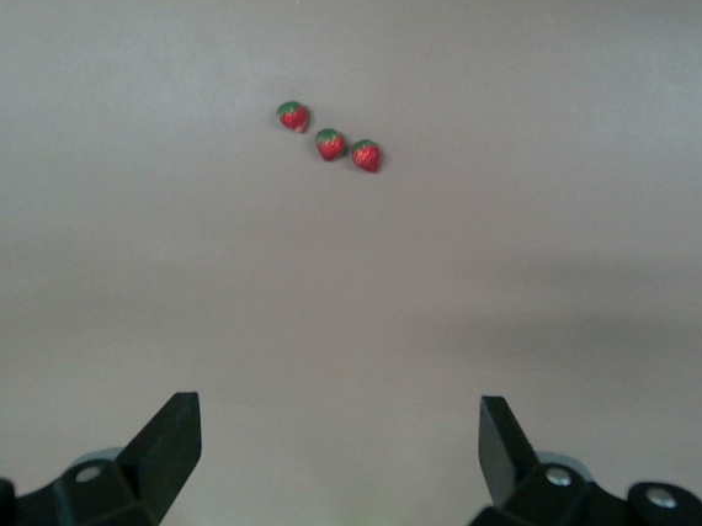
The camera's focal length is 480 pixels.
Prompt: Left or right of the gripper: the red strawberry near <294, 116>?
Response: Left.

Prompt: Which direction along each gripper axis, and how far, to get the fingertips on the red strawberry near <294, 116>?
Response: 7.7 cm left, 14.6 cm up and 39.3 cm forward.

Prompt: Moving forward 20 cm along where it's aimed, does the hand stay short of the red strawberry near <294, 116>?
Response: Yes.

